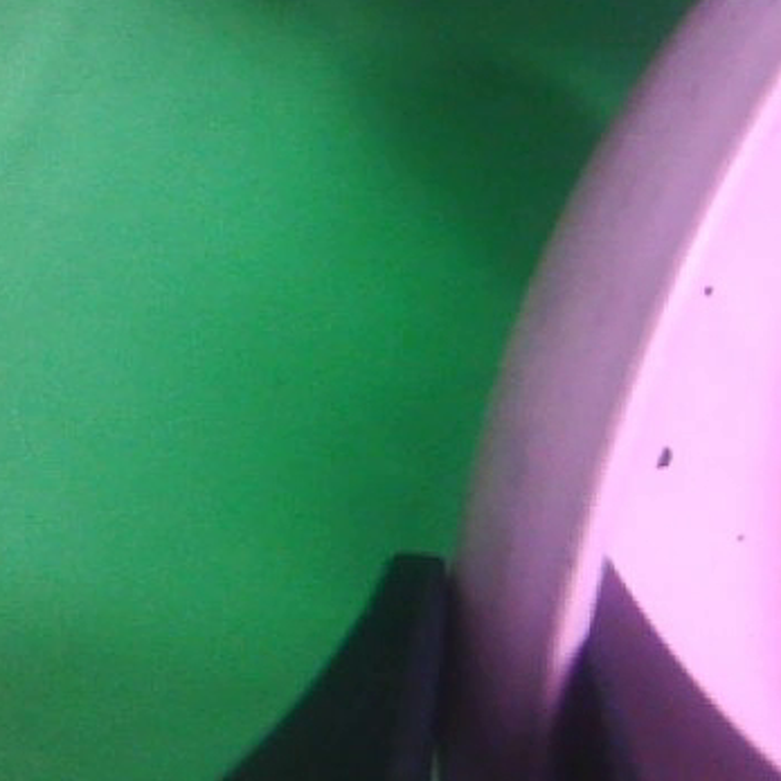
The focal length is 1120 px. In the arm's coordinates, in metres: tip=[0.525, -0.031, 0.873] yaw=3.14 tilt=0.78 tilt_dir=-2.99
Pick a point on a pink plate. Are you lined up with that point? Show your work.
Pink plate: pixel (689, 217)
Where the gripper would land if lowered vertically: (22, 400)
Error right in the picture ≈ -0.003 m
Error up in the picture ≈ 0.048 m
Picture right, in the arm's axes = (cos(yaw), sin(yaw)) = (cos(3.14), sin(3.14)) = (-1.000, 0.002)
Picture up, in the arm's axes = (-sin(yaw), cos(yaw)) = (-0.002, -1.000)
Move = error right * picture right + error up * picture up = -0.003 * (-1.000, 0.002) + 0.048 * (-0.002, -1.000) = (0.003, -0.048) m
New position = tip + move = (0.525, -0.031) + (0.003, -0.048) = (0.528, -0.079) m
Distance to move = sqrt(0.003^2 + (-0.048)^2) = 0.048 m
Lined up (within 0.02 m)? 0.048 >= 0.02, so no
